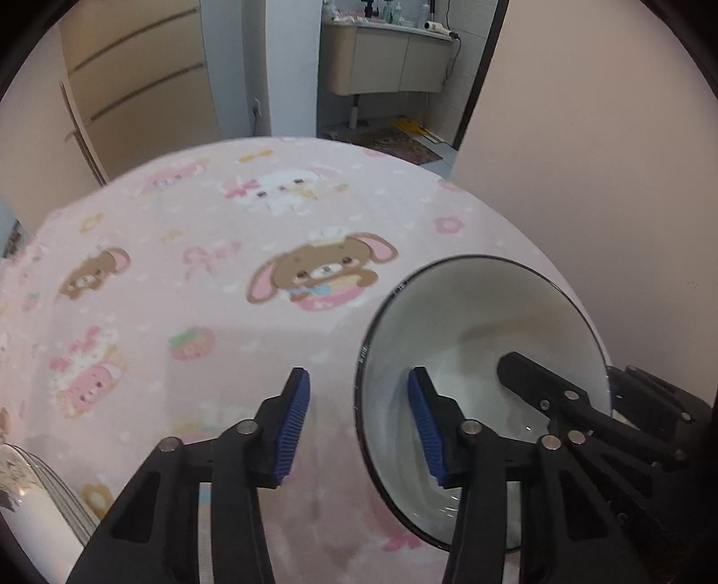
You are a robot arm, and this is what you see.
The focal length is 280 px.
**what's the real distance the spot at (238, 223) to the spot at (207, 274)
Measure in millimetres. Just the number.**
49

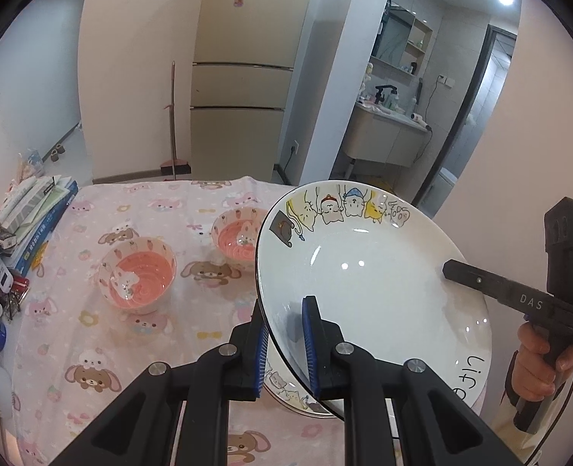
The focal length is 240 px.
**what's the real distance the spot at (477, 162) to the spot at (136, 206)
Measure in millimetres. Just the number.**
895

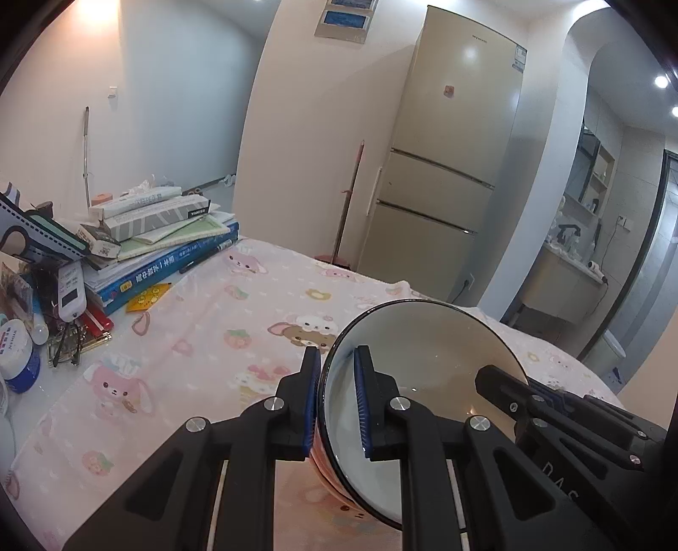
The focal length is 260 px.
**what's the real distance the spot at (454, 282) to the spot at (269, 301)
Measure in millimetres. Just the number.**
1162

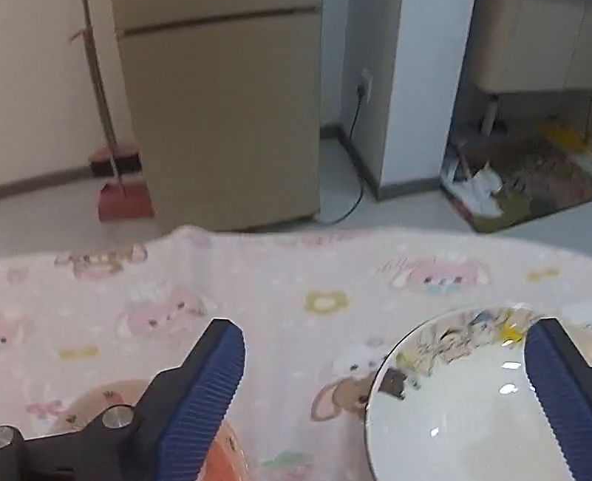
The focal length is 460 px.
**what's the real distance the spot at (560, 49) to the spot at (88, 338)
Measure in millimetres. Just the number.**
1628

